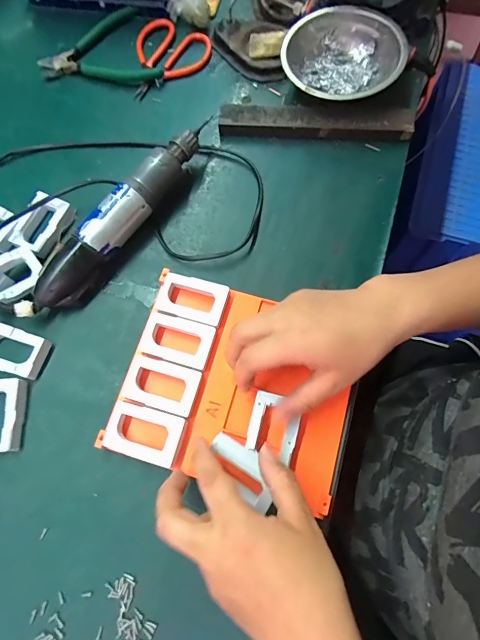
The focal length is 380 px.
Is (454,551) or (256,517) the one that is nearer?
(454,551)

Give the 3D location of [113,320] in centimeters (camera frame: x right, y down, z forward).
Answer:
(-11.9, 0.0, 35.5)

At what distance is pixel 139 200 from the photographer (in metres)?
0.351

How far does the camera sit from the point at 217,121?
408 mm

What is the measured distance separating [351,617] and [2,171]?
0.497 meters

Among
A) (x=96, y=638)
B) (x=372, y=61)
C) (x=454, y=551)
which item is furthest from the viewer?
(x=372, y=61)

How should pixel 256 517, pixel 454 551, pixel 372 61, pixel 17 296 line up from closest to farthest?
pixel 454 551 → pixel 256 517 → pixel 17 296 → pixel 372 61

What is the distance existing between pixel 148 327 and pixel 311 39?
0.374 m

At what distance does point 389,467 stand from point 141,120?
1.428 ft

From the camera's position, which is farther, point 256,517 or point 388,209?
point 388,209

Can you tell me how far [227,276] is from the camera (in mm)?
366

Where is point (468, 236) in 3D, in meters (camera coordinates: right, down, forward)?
(0.443, -0.161, 0.728)

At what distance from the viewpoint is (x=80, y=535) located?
300 millimetres

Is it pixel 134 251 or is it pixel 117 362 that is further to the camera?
pixel 134 251

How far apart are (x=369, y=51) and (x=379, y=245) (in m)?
0.240

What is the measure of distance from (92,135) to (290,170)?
0.740ft

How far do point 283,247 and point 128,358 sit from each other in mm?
183

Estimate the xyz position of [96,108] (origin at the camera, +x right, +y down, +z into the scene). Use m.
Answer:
(-0.166, -0.244, 0.434)

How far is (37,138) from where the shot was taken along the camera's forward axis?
0.426 metres

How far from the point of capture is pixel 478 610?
16.9 centimetres

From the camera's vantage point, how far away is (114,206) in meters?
0.343

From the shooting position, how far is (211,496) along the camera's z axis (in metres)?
0.242

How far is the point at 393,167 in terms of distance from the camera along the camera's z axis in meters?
0.399
